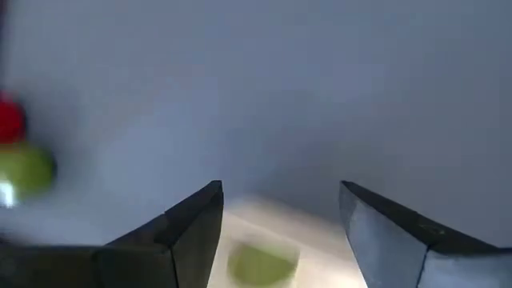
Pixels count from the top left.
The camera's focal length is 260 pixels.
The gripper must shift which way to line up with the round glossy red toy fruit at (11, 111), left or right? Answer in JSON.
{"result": "left"}
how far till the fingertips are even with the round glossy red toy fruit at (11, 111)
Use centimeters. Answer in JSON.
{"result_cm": 17.7}
